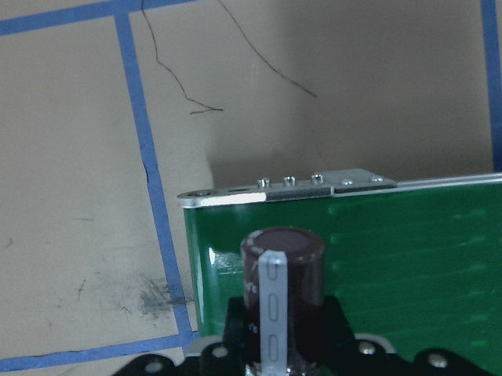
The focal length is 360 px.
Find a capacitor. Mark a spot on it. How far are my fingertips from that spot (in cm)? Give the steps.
Where the fingertips would meet: at (281, 319), depth ≈ 16.0 cm
Capacitor: at (283, 258), depth ≈ 12.6 cm
Forward = object depth − fingertip depth = 12.6 − 16.0 = -3.4 cm
Right of the fingertips ≈ -0.2 cm
Down from the fingertips ≈ -3.4 cm
Total distance = √(forward² + right² + down²) = √((-3.4)² + (-0.2)² + (-3.4)²) = 4.8 cm
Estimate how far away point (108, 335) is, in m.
0.27
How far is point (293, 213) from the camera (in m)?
0.19
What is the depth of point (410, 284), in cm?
19.7
